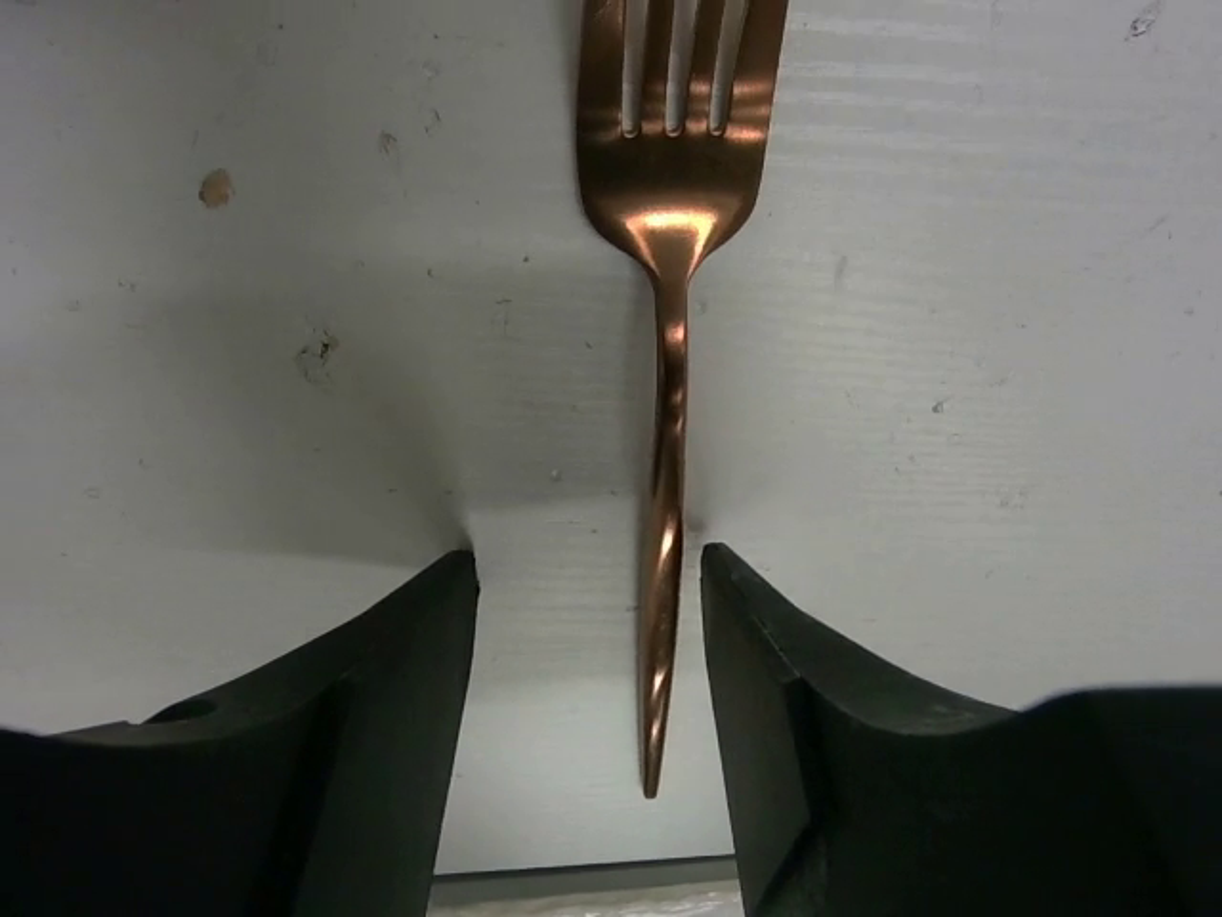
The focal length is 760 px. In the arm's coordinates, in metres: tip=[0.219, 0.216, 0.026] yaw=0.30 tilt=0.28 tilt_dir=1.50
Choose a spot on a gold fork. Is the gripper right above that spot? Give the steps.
Gold fork: at (669, 191)
Where the gripper would land: (588, 559)
Offset right in the image ≈ 0.013 m
Offset up in the image ≈ 0.072 m
Image right, in the arm's axes = (cos(yaw), sin(yaw)) = (cos(0.30), sin(0.30)) = (0.955, 0.296)
Image up, in the arm's axes = (-sin(yaw), cos(yaw)) = (-0.296, 0.955)
Move = offset right × image right + offset up × image up = 0.013 × (0.955, 0.296) + 0.072 × (-0.296, 0.955) = (-0.009, 0.073) m
Goal = tip + move = (0.219, 0.216) + (-0.009, 0.073) = (0.210, 0.289) m
Distance to move = √((-0.009)² + 0.073²) = 0.074 m
Lined up (within 0.02 m)? 0.074 ≥ 0.02, so no
